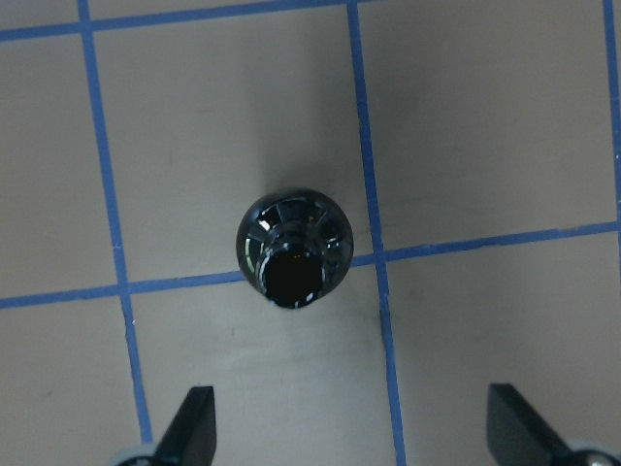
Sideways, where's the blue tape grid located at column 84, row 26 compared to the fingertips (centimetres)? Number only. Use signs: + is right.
-21.7

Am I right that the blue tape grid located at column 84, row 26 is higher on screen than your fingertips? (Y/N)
Y

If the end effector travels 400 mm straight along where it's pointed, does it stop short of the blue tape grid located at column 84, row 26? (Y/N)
N

